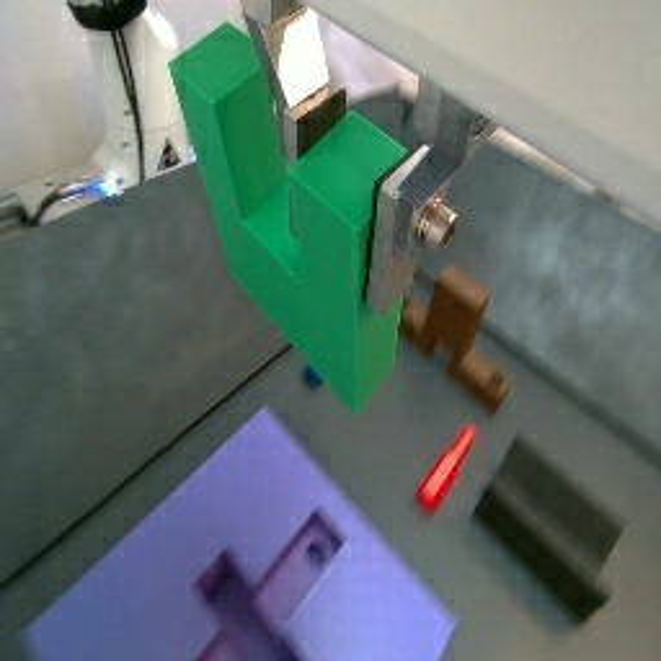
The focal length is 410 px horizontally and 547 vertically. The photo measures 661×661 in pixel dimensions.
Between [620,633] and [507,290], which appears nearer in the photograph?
[620,633]

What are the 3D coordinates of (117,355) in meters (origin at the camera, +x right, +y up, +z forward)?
(-0.211, -0.017, 0.414)

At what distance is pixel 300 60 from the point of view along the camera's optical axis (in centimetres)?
12.6

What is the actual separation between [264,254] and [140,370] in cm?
30.0

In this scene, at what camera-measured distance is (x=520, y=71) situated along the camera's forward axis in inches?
2.47

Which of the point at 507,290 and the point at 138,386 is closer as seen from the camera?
the point at 138,386

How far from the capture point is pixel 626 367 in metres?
0.530

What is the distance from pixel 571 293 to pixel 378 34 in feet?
1.965

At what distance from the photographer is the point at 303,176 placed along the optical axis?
0.130 meters

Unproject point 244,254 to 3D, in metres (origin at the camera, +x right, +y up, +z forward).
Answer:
(-0.040, 0.030, 0.204)

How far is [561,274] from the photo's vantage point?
1.899 feet

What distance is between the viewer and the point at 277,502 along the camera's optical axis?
0.366 meters

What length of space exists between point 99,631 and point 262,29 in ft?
1.070

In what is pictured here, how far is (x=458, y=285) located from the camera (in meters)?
0.501

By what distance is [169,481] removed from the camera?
0.426 meters

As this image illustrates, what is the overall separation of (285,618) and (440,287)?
0.336 m

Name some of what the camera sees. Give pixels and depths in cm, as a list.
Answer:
- purple board (233, 556): 33.6 cm

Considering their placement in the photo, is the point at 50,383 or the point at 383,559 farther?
the point at 50,383
